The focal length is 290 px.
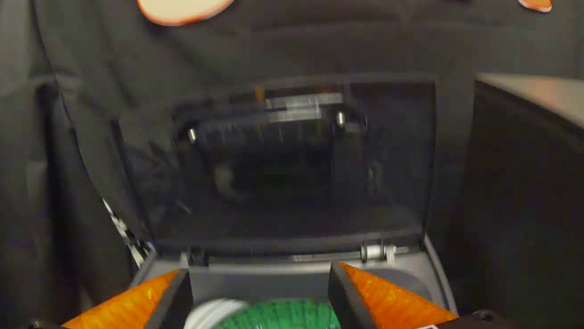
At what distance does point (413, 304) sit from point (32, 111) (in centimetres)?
82.9

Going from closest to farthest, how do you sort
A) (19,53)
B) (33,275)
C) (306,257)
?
(306,257)
(19,53)
(33,275)

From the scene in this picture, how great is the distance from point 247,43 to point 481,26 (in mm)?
547

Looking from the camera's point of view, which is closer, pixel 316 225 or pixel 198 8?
pixel 316 225

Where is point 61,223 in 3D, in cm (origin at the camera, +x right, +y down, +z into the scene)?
(-66.1, 20.6, 64.2)

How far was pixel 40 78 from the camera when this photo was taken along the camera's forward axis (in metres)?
0.51

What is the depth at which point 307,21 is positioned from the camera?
0.54 m

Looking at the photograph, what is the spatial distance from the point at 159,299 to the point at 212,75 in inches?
24.27

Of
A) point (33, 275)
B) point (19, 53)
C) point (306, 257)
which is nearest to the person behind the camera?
point (306, 257)

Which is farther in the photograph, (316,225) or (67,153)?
(67,153)

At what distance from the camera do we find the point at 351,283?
0.414ft

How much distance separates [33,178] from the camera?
1.740ft

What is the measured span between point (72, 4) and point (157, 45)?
33.0 cm

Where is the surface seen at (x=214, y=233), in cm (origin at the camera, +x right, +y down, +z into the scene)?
(-9.9, 10.3, 36.2)

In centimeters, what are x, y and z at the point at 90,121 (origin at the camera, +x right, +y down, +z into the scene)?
(-54.4, -13.3, 65.2)

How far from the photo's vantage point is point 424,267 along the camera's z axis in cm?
31.9

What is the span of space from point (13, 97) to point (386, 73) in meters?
0.89

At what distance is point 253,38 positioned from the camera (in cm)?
57.4

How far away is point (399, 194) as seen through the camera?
0.34 metres

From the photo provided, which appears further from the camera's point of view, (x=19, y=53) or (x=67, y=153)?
(x=67, y=153)

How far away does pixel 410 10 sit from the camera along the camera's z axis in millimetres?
499

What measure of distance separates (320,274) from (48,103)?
0.77m

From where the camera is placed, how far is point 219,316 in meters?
0.33
